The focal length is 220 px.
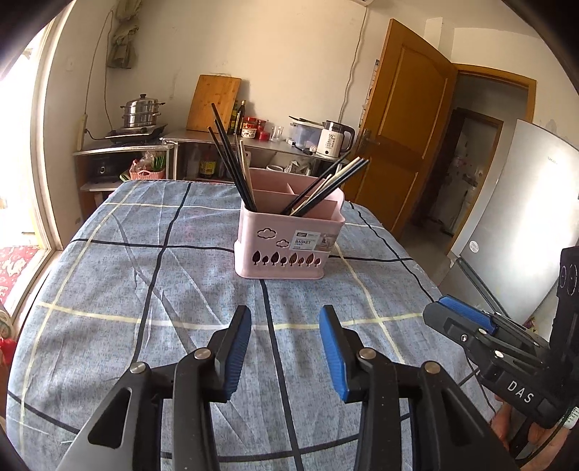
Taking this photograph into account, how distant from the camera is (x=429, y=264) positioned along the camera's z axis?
2093 millimetres

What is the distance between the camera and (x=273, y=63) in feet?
3.830

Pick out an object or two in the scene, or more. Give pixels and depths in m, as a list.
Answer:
- pink holder (288, 243): 0.316 m

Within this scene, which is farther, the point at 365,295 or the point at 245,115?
the point at 245,115

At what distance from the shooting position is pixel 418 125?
50.23 inches

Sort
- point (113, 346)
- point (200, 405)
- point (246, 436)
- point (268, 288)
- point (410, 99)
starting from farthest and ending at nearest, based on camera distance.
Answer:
point (410, 99) > point (268, 288) > point (113, 346) > point (246, 436) > point (200, 405)

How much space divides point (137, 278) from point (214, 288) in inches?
4.70

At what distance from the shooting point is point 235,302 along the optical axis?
285mm

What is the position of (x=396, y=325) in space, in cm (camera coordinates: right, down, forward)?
(17.4, 11.4, 31.1)

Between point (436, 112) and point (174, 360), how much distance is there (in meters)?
2.077

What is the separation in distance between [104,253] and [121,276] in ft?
0.249

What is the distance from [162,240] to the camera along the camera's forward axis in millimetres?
346

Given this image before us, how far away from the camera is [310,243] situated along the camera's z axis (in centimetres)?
32.4

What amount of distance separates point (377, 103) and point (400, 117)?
0.735 ft

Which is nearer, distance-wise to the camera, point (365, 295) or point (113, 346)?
point (113, 346)

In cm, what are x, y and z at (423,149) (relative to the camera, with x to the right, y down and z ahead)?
(110.5, -84.4, 141.2)

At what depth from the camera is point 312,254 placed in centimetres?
34.2

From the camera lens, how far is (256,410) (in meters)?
0.180
